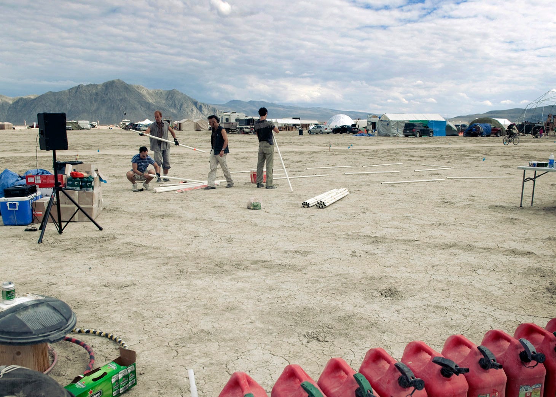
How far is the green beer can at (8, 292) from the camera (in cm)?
335.7
